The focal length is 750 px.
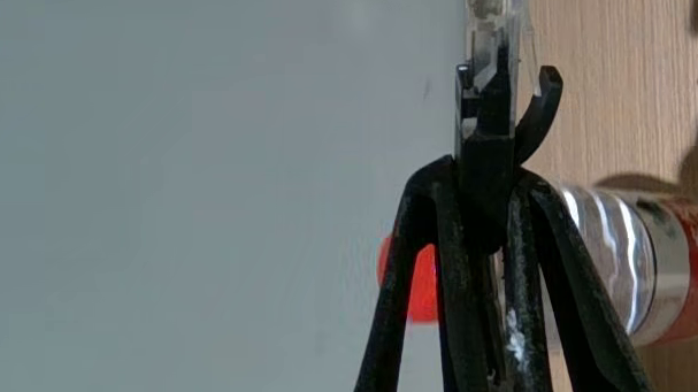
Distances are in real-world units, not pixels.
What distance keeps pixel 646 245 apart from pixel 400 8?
29.7 centimetres

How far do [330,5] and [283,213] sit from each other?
14.2cm

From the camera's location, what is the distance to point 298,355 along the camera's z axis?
44.9 cm

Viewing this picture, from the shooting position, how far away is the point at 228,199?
431mm

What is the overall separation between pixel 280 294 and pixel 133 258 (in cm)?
9.0

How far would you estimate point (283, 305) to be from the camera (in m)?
0.446

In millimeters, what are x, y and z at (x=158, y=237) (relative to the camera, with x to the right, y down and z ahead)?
(-100, 22, 404)

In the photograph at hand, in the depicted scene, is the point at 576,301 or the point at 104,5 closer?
the point at 576,301

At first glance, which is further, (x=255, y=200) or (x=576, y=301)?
(x=255, y=200)

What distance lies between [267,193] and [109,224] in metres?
0.094

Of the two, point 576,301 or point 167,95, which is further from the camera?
point 167,95

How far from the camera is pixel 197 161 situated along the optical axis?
16.65 inches

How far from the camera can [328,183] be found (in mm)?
475

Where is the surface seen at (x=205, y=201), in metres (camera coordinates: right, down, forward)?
(-0.079, 0.003, 0.423)

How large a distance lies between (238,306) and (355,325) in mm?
84

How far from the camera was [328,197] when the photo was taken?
474 millimetres

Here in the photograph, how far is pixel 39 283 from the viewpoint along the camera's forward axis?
0.366 m

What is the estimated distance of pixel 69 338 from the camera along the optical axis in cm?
37.2

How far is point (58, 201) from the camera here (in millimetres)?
375

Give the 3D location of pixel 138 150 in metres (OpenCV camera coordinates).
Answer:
(-0.109, -0.024, 0.403)

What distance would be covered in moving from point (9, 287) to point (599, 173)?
333 mm
